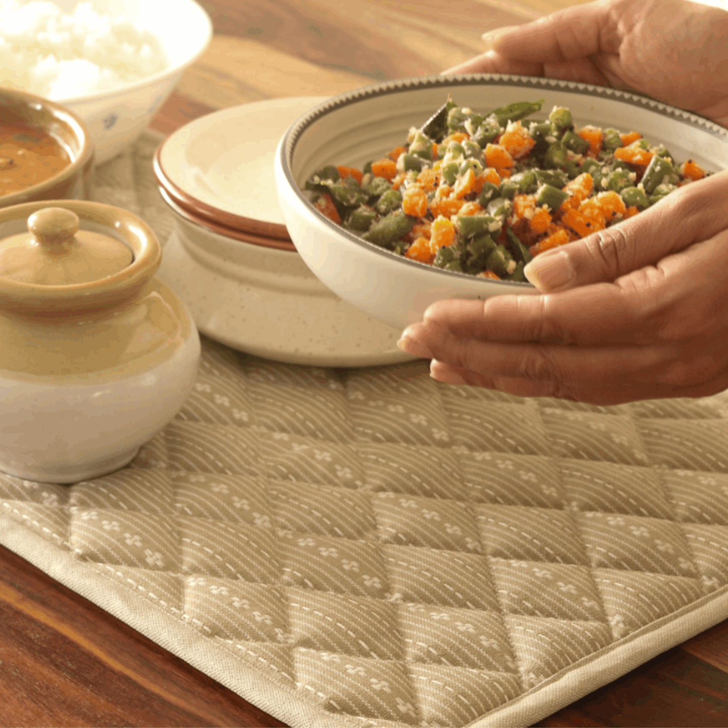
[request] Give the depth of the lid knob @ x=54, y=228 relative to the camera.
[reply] ~0.530 metres
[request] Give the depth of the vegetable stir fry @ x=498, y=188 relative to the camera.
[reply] ~0.557 metres
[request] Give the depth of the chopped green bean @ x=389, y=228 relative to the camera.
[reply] ~0.557 metres
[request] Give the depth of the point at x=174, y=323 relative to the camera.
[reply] ~0.564 metres
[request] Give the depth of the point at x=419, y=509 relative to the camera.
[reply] ~0.566 metres
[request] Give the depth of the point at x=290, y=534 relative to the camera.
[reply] ~0.550 metres
